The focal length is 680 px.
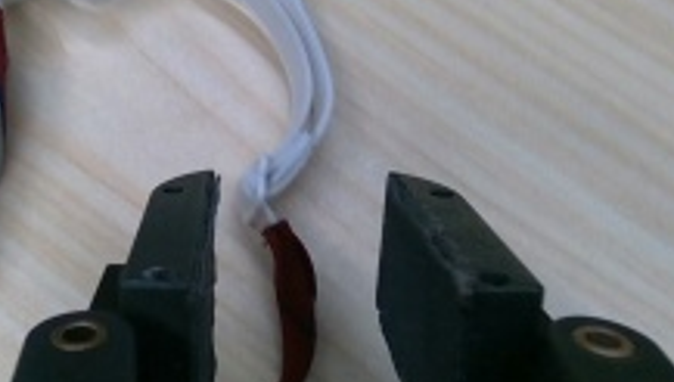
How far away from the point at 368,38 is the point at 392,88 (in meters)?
0.013

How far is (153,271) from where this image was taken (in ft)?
0.233

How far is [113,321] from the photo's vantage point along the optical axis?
67mm

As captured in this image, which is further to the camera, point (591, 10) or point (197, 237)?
point (591, 10)

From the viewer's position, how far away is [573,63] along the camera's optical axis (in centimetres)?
15.2

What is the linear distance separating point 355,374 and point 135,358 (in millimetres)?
67

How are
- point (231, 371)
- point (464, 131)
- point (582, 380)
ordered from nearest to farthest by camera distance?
point (582, 380) → point (231, 371) → point (464, 131)

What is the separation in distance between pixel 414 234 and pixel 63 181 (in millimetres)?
76

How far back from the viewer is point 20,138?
12.8cm

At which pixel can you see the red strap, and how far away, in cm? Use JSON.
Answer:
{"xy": [290, 318], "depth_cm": 12.3}

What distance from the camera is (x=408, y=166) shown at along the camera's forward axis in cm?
13.9

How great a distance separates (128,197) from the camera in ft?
0.419

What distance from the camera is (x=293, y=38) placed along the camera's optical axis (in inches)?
5.58

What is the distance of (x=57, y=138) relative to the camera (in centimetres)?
12.9

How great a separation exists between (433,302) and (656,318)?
7.5 cm

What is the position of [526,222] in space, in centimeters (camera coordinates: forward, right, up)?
(13.8, 3.6, -0.6)

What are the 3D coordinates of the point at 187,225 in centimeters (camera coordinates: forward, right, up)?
(8.1, -1.8, -0.4)

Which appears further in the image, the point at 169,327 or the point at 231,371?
the point at 231,371
